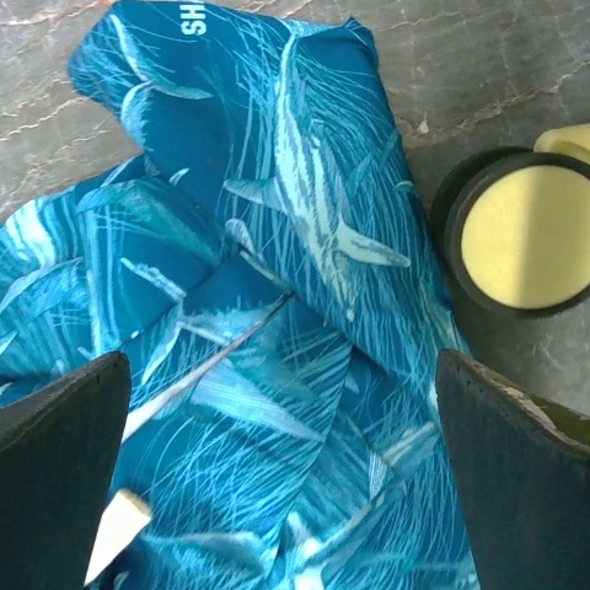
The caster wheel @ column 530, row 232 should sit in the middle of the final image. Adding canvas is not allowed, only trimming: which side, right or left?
Left.
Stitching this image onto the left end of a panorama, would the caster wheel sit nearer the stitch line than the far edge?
Yes.
